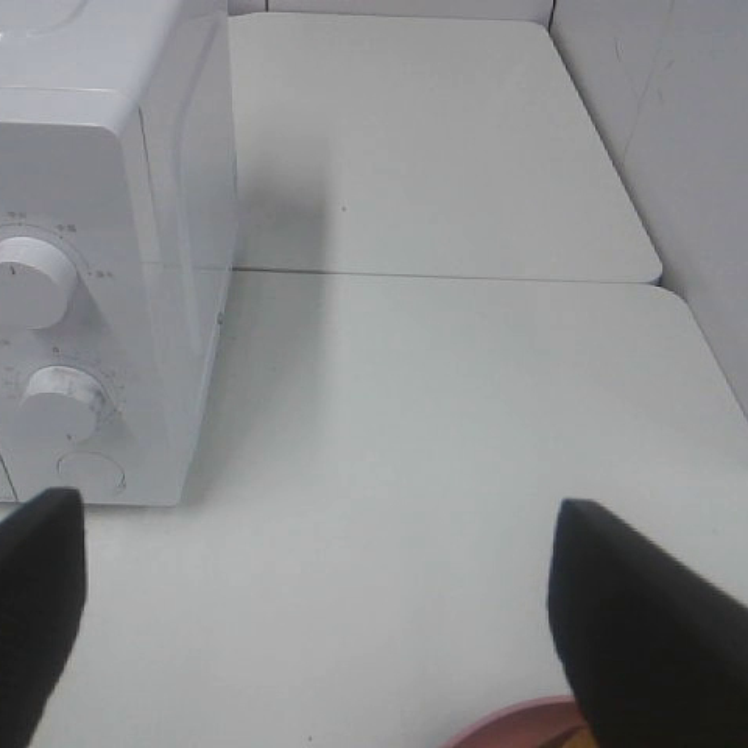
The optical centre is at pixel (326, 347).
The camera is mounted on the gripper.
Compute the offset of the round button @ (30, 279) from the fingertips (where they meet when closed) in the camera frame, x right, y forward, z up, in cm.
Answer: -12.0, 19.5, 5.8
